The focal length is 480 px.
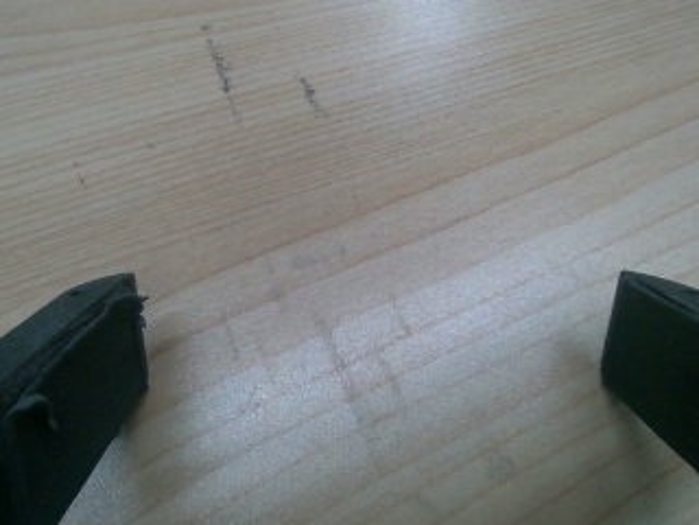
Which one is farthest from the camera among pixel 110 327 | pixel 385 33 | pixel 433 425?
pixel 385 33

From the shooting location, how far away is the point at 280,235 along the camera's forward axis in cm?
11.2

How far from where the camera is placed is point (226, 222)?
11.3cm

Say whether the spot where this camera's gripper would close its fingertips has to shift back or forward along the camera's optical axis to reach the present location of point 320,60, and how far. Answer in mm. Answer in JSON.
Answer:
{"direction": "forward", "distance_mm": 24}

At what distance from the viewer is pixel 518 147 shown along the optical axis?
5.00 inches

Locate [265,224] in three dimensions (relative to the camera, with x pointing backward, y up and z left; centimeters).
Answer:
(-11.3, 0.9, 2.0)

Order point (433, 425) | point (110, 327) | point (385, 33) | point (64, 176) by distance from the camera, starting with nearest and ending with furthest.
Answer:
point (110, 327) < point (433, 425) < point (64, 176) < point (385, 33)

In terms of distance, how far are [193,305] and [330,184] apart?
44 mm

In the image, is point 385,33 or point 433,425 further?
point 385,33

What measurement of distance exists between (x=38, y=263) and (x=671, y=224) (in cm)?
15.3

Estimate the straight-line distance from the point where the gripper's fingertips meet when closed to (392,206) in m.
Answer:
0.02

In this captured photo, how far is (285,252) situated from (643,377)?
0.239 feet

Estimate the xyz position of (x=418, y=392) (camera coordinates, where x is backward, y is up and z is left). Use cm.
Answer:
(-9.7, -2.6, -1.4)

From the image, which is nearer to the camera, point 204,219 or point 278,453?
point 278,453

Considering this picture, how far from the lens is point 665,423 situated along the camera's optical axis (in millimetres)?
75

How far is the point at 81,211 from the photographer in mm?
113

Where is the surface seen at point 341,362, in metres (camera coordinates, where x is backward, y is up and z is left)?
(-0.099, -0.021, 0.002)

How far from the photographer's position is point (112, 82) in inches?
5.19

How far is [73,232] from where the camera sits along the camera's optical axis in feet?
0.36

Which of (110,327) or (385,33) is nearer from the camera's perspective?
(110,327)

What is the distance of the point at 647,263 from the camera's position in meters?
0.12

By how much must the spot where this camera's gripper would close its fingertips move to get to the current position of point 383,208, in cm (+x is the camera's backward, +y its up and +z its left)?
(-0.2, 2.1, -0.5)

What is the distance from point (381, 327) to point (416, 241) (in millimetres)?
23

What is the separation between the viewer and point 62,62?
135 mm

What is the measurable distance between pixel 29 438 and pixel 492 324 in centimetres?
8.6

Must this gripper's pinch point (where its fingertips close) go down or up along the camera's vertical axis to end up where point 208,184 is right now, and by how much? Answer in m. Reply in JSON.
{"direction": "up", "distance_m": 0.027}

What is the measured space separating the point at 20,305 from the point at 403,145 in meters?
0.10
